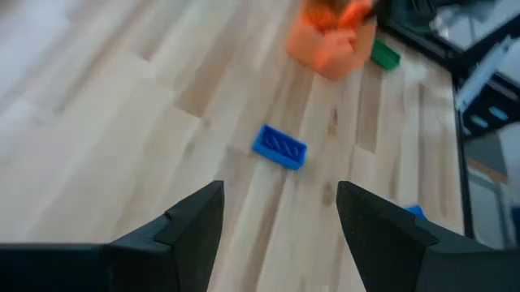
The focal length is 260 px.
Which way, left or right in the camera's view, would the green block seen at x=385, y=57 move if kicked on the side turned away from the blue block seen at x=275, y=145? left
Suppose a caption reads 'the green block seen at x=385, y=57 appears on the right side of the blue block seen at x=275, y=145'. Is the caption correct? yes
Does `assert z(the green block seen at x=385, y=57) >= z(the blue block seen at x=275, y=145)` pass, with z the distance along the camera's optical axis? yes
Scanning the photo from top to bottom, do you reach the blue block seen at x=275, y=145 after the green block seen at x=385, y=57? yes
